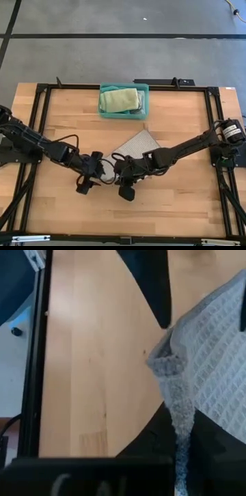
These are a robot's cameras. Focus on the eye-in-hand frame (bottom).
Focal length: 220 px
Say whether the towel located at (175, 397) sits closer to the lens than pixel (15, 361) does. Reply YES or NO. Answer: YES
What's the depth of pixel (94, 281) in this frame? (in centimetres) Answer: 30.9 cm
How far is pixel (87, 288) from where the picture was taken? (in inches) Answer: 12.2 in
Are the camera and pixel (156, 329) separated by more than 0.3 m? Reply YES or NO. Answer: NO
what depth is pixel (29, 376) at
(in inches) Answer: 12.3 in
